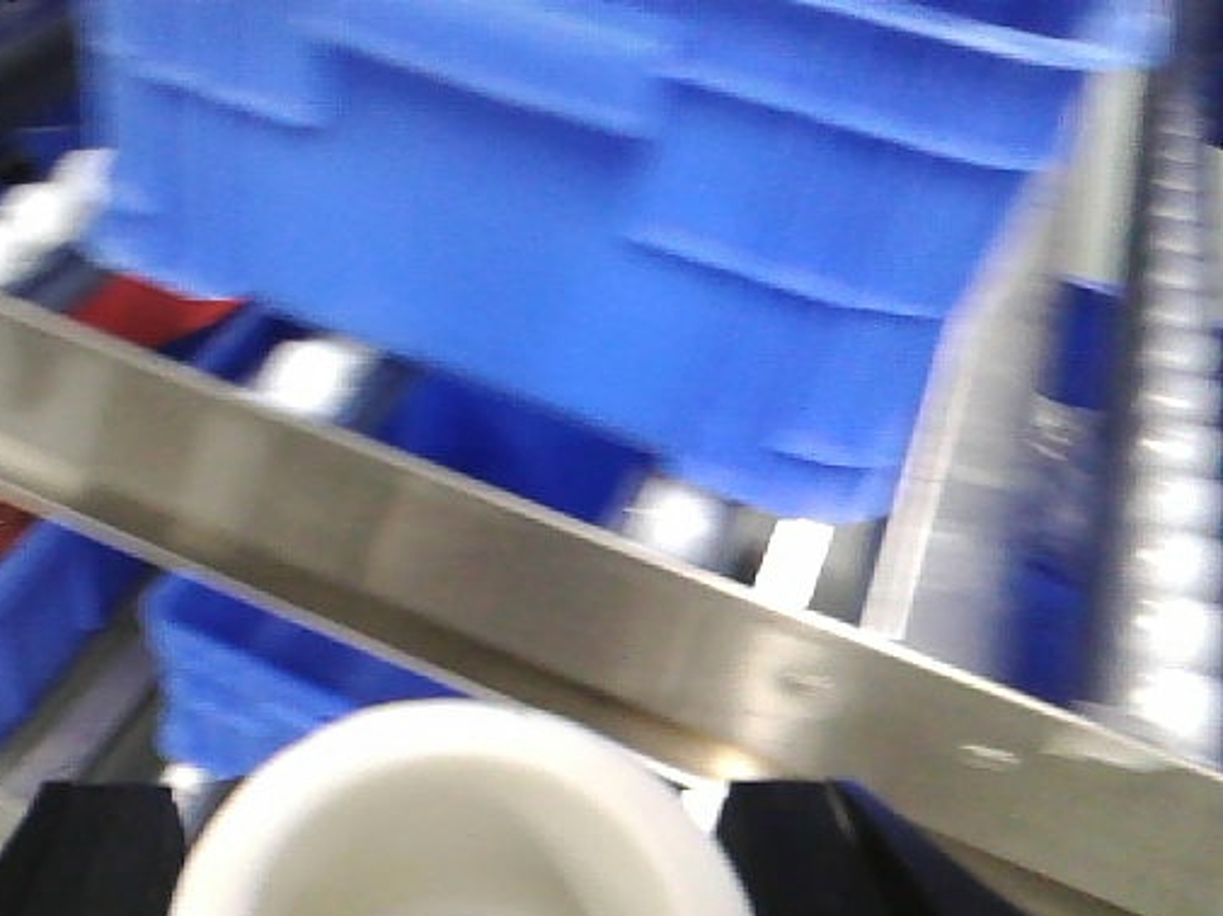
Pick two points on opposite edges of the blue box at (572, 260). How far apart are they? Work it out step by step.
Physical size: about 31.2 cm
Edge pixels: (102, 260), (977, 260)
Apparent size = 977 - 102 = 875 px
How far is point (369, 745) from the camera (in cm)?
10.3
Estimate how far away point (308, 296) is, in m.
0.450
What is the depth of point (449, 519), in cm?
39.8
